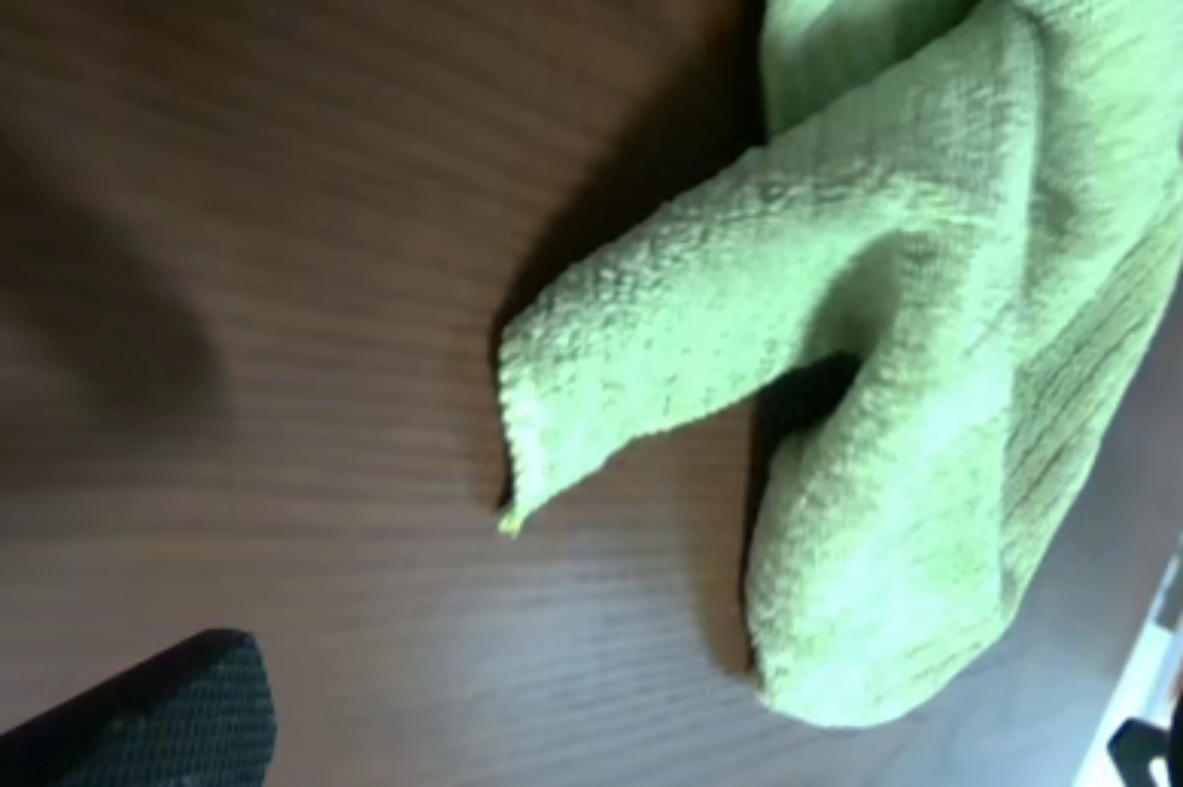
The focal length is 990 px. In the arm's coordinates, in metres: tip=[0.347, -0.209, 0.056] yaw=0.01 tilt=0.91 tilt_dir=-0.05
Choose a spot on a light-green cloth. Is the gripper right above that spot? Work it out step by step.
Light-green cloth: at (944, 232)
Going straight down, the gripper lands at: (319, 443)
Offset right in the picture ≈ 0.100 m
Offset up in the picture ≈ 0.008 m
Picture right, in the arm's axes = (cos(yaw), sin(yaw)) = (cos(0.01), sin(0.01)) = (1.000, 0.010)
Picture up, in the arm's axes = (-sin(yaw), cos(yaw)) = (-0.010, 1.000)
Move = offset right × picture right + offset up × picture up = 0.100 × (1.000, 0.010) + 0.008 × (-0.010, 1.000) = (0.100, 0.009) m
Goal = tip + move = (0.347, -0.209) + (0.100, 0.009) = (0.447, -0.200) m
Length of the move = √(0.100² + 0.009²) = 0.100 m
Lined up (within 0.02 m)? 0.100 ≥ 0.02, so no
